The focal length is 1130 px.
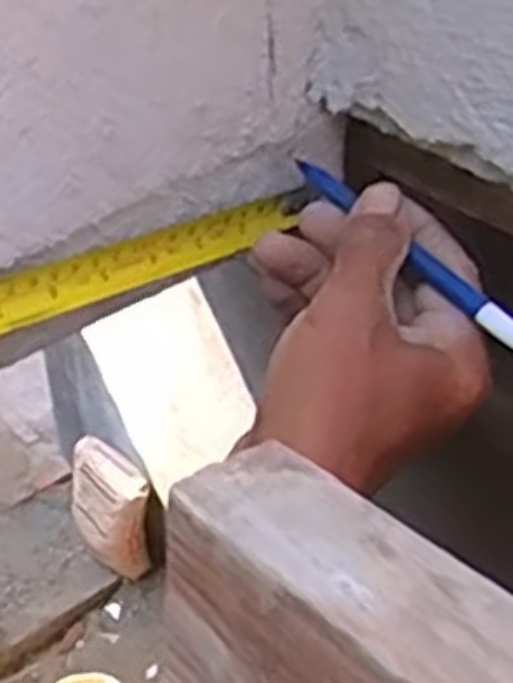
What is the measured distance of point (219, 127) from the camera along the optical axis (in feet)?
1.54

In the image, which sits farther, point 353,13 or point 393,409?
point 353,13

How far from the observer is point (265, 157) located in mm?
500

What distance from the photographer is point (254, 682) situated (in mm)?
222

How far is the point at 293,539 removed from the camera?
0.22 metres

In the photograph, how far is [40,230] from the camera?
433 millimetres

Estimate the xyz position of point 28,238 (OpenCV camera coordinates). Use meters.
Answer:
(-0.088, -0.040, 0.431)

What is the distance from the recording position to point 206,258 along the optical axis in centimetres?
48.7

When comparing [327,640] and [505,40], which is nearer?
[327,640]

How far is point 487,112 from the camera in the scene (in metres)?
0.44

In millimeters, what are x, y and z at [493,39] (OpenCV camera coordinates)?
(85, -109, 423)

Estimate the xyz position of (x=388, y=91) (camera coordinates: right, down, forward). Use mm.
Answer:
(54, -103, 474)

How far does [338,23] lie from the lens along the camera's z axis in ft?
1.56

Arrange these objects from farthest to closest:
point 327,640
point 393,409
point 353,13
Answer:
1. point 353,13
2. point 393,409
3. point 327,640

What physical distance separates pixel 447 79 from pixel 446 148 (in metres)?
0.03

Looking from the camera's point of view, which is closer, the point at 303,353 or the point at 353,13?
the point at 303,353

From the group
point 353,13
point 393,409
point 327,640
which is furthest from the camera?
point 353,13

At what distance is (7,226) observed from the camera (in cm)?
42.1

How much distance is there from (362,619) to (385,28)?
311 mm

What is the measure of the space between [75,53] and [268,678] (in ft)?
0.86

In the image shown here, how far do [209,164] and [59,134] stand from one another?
0.263ft

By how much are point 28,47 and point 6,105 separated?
0.070 ft

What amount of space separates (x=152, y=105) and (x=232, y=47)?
4.2 cm
